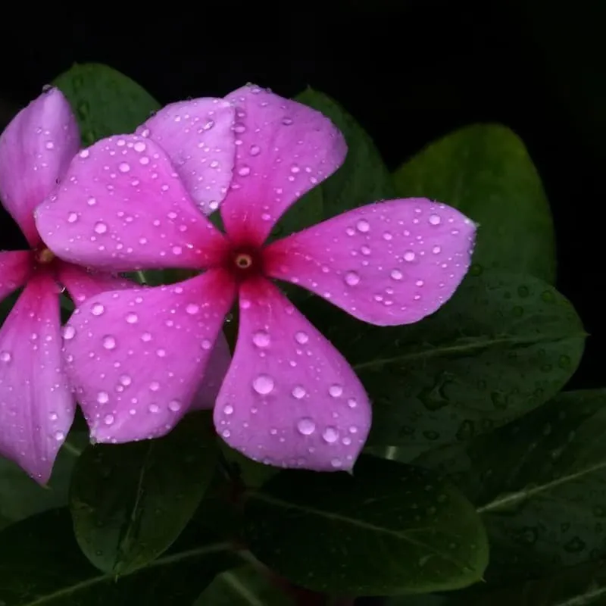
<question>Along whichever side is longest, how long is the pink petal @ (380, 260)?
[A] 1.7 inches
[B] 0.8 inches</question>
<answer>[B]</answer>
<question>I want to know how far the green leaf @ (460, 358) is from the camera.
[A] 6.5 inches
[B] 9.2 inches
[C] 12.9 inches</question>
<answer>[A]</answer>
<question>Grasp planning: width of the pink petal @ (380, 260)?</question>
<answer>0.5 inches</answer>
